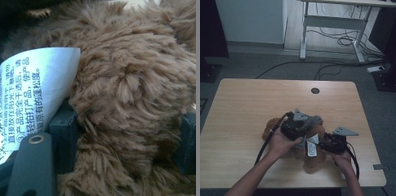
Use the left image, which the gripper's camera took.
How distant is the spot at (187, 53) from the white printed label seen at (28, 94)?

About 7.8 centimeters.

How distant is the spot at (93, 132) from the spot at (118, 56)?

About 3.8 centimeters.

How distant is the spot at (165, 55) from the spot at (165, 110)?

About 2.7 centimeters.

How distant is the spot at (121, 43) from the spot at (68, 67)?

About 2.8 centimeters.

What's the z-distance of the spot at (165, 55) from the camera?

About 8.3 centimeters.

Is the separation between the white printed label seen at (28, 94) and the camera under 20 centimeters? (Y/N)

Y.

